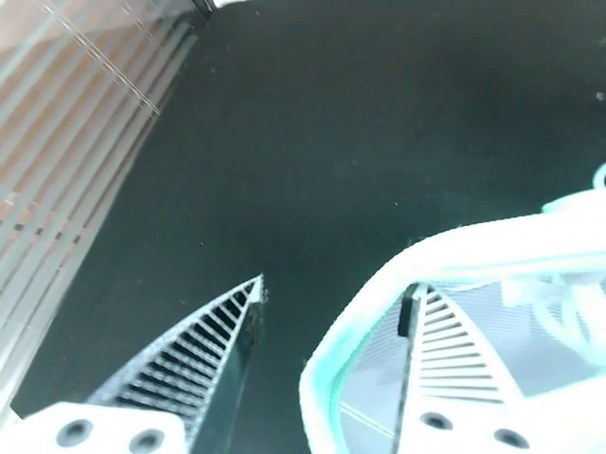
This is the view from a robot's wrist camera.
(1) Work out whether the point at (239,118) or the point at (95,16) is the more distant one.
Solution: the point at (95,16)
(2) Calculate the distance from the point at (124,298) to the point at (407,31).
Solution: 0.417 m
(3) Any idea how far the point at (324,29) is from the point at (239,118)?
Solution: 0.140 m
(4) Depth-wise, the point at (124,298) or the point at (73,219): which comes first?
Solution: the point at (124,298)
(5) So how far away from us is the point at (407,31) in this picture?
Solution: 0.428 m
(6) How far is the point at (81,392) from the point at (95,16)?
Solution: 0.531 m
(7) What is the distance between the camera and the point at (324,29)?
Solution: 0.489 m
